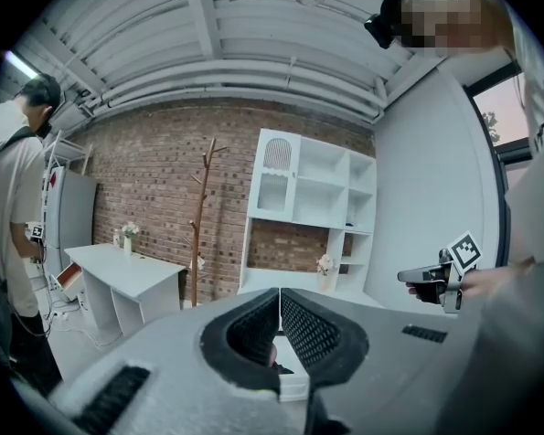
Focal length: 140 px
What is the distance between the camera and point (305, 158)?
115.1 cm.

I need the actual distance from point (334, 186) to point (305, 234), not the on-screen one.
47.9 cm.

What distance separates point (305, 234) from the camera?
121.0 cm.

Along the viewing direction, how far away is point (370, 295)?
113.7 cm.

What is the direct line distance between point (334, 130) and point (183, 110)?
165.8 cm.

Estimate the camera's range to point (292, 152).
89.7 cm.

